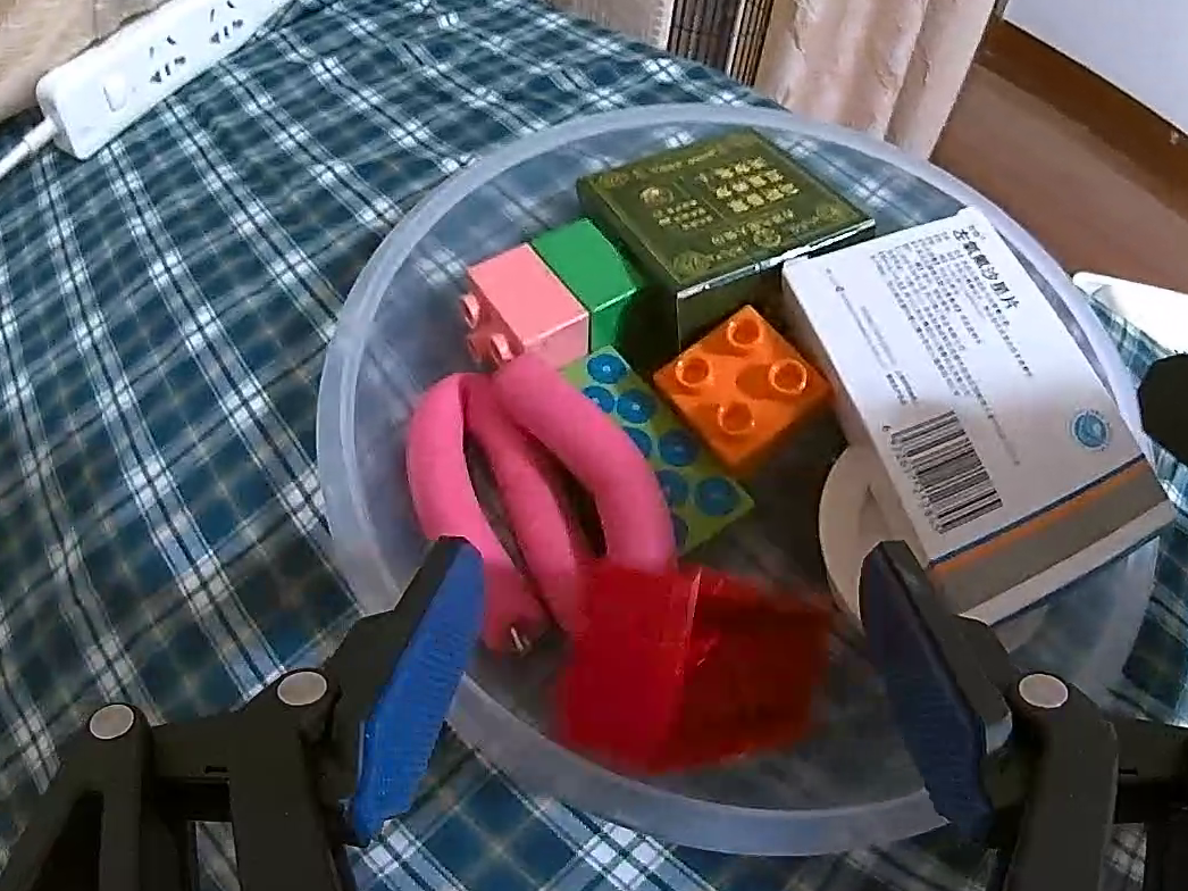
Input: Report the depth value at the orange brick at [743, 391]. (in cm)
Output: ~16.6 cm
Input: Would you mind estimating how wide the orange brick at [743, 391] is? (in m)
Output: ~0.031 m
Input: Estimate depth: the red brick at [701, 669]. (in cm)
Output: ~11.4 cm
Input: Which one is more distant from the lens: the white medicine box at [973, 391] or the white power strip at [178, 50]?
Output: the white power strip
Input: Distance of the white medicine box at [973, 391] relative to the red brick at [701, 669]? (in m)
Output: ~0.087 m
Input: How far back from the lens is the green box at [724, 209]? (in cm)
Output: ~19.3 cm
